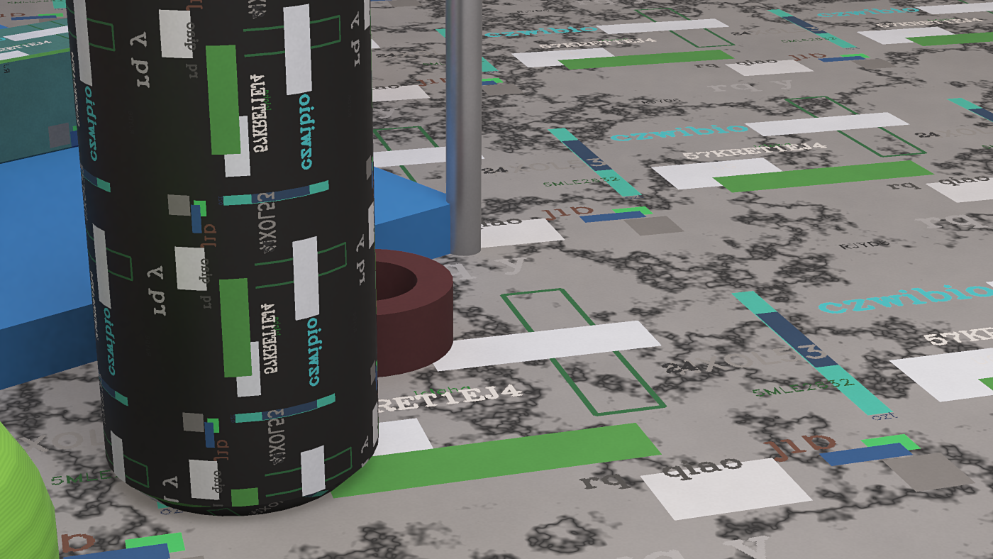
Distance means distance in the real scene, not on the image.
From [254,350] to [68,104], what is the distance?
260 mm

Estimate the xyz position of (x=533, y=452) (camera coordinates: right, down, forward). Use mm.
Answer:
(9, 45, 425)

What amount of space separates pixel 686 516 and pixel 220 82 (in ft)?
0.49

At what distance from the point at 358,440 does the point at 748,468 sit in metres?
0.10

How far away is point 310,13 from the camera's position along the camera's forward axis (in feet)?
1.15

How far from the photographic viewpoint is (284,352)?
37.5cm

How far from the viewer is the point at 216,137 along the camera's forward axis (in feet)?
1.16

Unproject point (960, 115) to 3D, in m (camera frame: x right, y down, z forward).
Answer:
(0.202, -0.071, 0.720)

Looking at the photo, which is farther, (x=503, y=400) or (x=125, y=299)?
(x=503, y=400)

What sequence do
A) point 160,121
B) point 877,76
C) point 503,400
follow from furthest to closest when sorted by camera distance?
1. point 877,76
2. point 503,400
3. point 160,121

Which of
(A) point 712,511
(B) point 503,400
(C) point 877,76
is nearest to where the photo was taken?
(A) point 712,511

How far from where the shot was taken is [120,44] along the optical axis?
34.9 centimetres

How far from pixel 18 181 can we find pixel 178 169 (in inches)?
9.22

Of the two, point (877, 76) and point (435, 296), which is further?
point (877, 76)

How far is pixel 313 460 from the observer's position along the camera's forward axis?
388 millimetres

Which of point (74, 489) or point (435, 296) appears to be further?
point (435, 296)

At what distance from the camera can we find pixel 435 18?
2.912 feet

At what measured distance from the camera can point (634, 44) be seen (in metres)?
0.84

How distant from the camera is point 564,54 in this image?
2.672 feet

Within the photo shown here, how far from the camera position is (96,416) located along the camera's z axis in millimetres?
442

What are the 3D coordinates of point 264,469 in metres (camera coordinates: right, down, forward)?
(-0.054, 0.044, 0.383)

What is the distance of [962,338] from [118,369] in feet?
0.83

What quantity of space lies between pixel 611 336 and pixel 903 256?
0.12m
